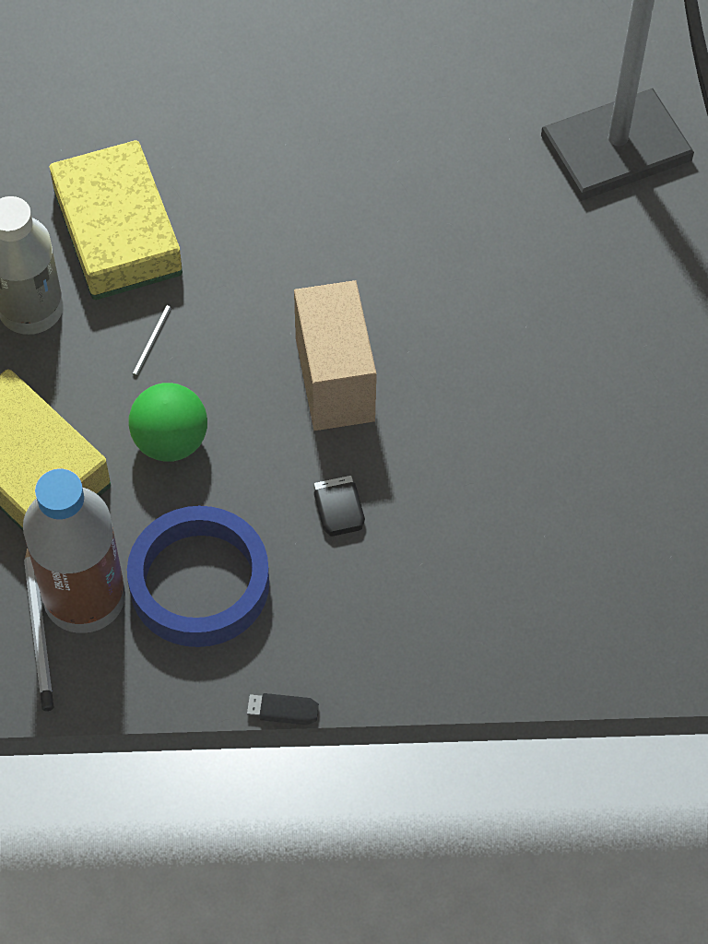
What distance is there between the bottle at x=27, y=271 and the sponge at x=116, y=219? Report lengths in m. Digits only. 0.11
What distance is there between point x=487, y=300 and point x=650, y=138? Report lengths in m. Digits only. 0.20
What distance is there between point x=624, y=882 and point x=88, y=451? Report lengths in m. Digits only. 0.98
